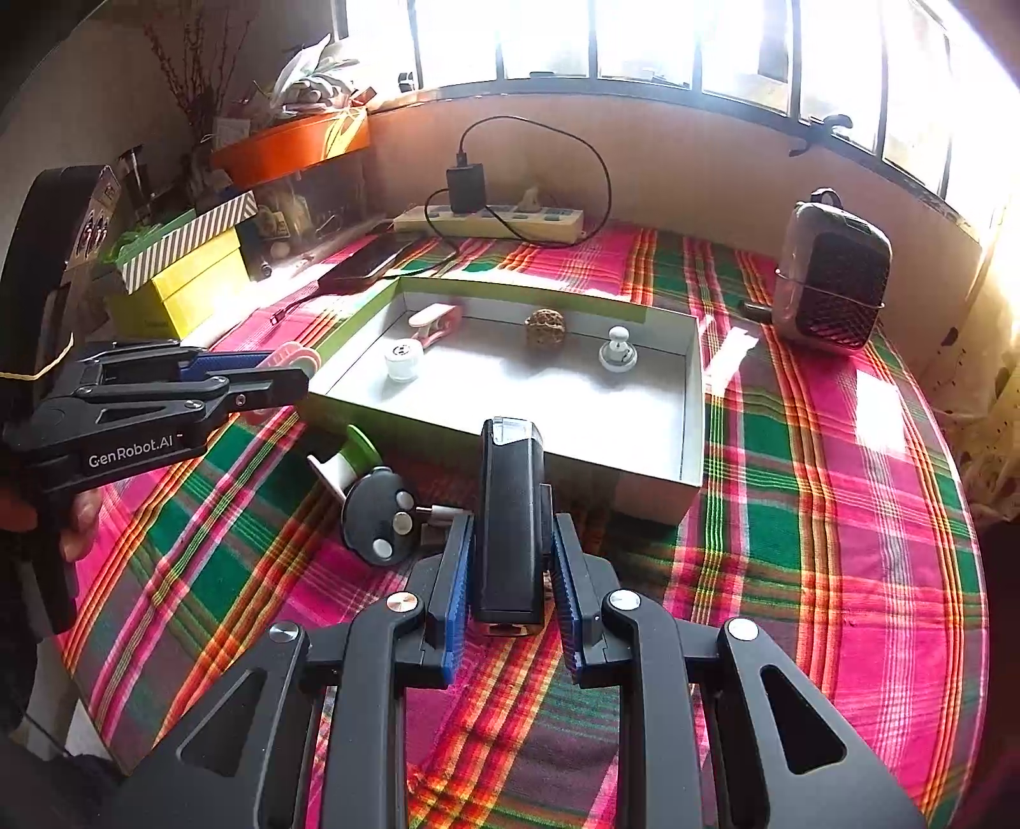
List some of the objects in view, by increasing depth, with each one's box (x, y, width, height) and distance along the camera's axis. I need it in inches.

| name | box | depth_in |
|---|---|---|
| round black plastic object | [341, 467, 78, 100] | 6.6 |
| shallow white box | [300, 277, 404, 247] | 8.5 |
| white plastic knob | [599, 326, 39, 47] | 9.7 |
| white plastic knob | [385, 339, 38, 44] | 9.8 |
| brown woven ball | [525, 309, 41, 41] | 10.0 |
| pink clip | [409, 304, 54, 45] | 11.1 |
| black smartphone | [319, 231, 102, 62] | 14.9 |
| white power strip | [393, 205, 190, 38] | 16.4 |

